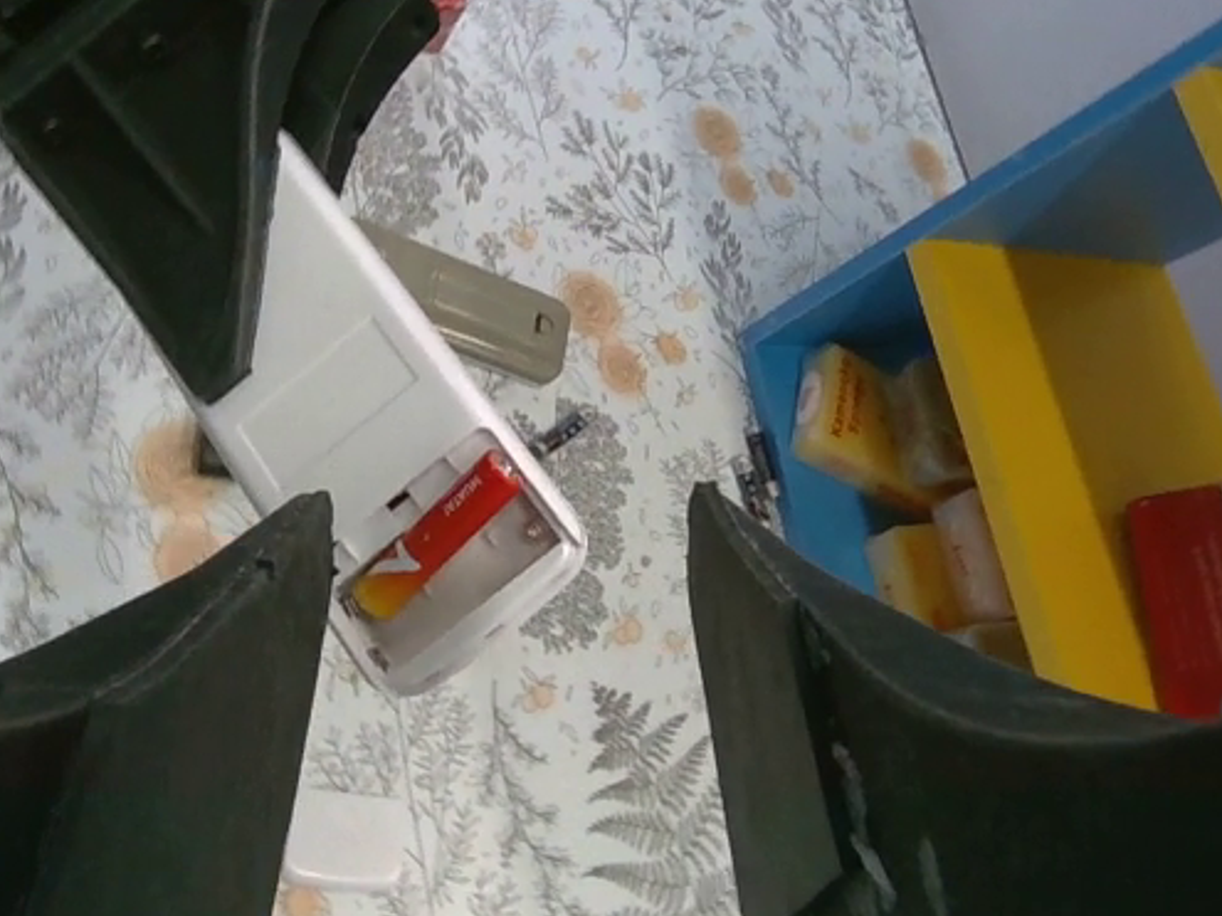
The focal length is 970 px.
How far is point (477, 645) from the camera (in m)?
0.193
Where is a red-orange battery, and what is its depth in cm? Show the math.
Position in the image: (494, 482)
Edge pixels: (362, 609), (511, 465)
Span in the image = sqrt((511 - 362)**2 + (609 - 465)**2) = 207 px
Actual span ~ 4.3 cm
Distance = focal length * actual span / span in the image = 970 * 4.3 / 207 = 20.1 cm
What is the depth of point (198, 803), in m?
0.085
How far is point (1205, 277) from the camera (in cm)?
60.5
